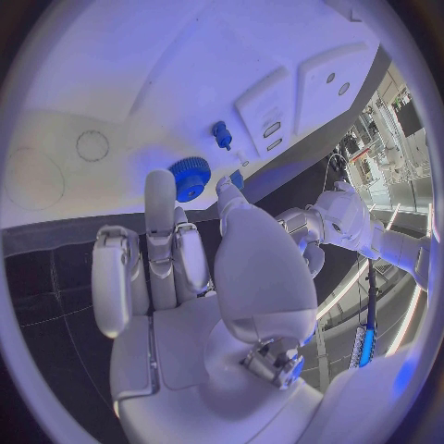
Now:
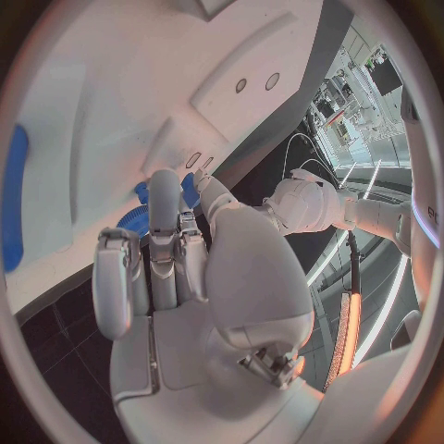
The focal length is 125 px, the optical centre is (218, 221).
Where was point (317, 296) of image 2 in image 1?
[321, 334]
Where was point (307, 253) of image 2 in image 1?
[320, 286]
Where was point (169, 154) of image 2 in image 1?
[268, 104]
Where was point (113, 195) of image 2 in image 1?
[197, 110]
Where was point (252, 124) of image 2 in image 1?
[315, 125]
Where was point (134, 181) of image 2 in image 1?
[223, 112]
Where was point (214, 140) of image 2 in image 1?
[292, 120]
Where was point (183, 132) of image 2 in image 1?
[285, 91]
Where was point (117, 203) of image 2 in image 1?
[192, 128]
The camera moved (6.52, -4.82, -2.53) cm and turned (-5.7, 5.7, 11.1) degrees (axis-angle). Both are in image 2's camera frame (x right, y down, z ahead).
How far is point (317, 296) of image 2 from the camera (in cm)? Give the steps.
Same point in image 1: (321, 334)
Lens distortion: too large to triangulate
Depth ≈ 192.0 cm
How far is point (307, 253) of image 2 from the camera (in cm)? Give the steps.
Same point in image 1: (320, 286)
Lens distortion: too large to triangulate
Depth ≈ 110.2 cm
